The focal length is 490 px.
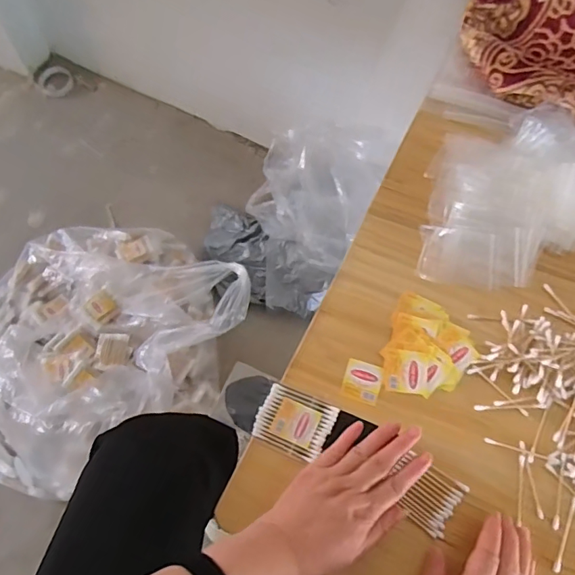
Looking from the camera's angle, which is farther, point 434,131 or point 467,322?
point 434,131

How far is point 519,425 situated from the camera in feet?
1.67

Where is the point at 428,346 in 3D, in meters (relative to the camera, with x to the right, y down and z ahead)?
(0.151, 0.064, 0.532)

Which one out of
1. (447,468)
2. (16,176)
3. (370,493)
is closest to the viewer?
(370,493)

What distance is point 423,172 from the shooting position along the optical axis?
62.6 cm

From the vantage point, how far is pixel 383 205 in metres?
0.61

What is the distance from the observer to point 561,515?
1.559 feet

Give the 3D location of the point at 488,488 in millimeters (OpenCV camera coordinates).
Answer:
(200, 200, 486)

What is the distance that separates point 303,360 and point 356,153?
45.6 centimetres

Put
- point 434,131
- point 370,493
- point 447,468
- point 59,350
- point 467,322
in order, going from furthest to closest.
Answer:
point 59,350
point 434,131
point 467,322
point 447,468
point 370,493

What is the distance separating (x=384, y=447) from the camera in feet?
1.48

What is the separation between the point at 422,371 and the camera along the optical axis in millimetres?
524

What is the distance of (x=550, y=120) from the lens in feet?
2.03

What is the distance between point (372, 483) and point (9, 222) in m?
1.22

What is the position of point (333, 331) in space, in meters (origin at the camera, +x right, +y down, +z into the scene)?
(0.050, 0.049, 0.542)

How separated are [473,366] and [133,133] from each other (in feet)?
3.66

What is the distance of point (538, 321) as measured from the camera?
0.55m

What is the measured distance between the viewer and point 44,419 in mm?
735

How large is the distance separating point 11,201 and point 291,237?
2.550ft

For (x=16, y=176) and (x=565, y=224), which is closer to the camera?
(x=565, y=224)

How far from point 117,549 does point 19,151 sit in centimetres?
120.6

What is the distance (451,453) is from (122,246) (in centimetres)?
77.3

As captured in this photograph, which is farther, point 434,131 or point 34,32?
point 34,32
